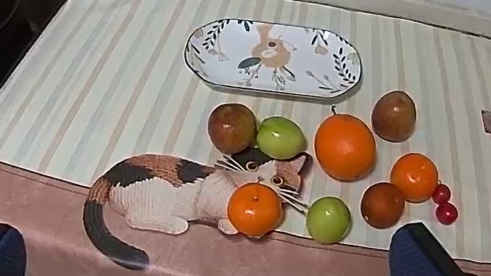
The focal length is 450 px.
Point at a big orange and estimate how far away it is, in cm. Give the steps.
Location: (344, 146)
Endpoints: (345, 114), (345, 181)
Span in pixels = 181 - 114 = 67 px
Real span ~ 8.5 cm
Depth = focal length * real span / span in pixels = 450 * 8.5 / 67 = 57.1 cm
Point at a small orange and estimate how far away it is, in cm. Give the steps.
Location: (255, 210)
Endpoints: (229, 198), (282, 220)
Span in pixels = sqrt((282 - 229)**2 + (220 - 198)**2) = 57 px
Real span ~ 6.6 cm
Depth = focal length * real span / span in pixels = 450 * 6.6 / 57 = 52.1 cm
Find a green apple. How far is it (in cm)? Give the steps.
Location: (281, 138)
Endpoints: (256, 138), (305, 138)
Span in pixels = 305 - 256 = 49 px
Real span ~ 6.5 cm
Depth = focal length * real span / span in pixels = 450 * 6.5 / 49 = 59.7 cm
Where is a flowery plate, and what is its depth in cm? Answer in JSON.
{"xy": [273, 57], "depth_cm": 70.8}
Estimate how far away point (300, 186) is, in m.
0.554
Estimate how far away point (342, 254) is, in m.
0.484
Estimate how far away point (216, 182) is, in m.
0.561
